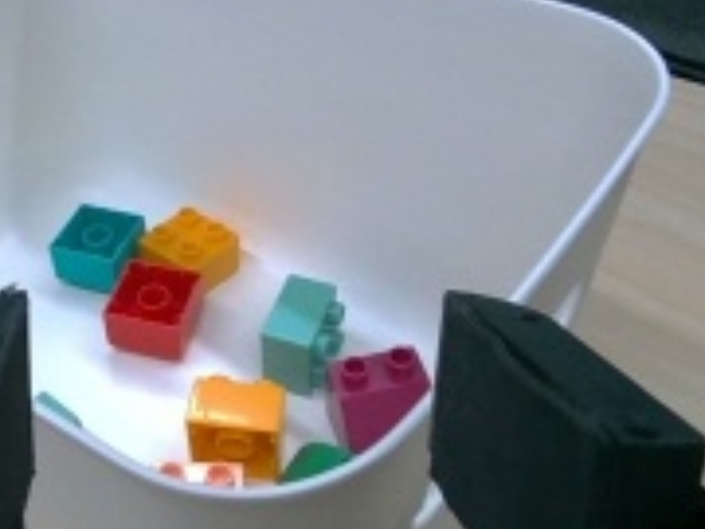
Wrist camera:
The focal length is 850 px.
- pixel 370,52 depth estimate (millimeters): 292
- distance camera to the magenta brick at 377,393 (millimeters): 301
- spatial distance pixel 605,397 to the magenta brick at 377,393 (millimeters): 223
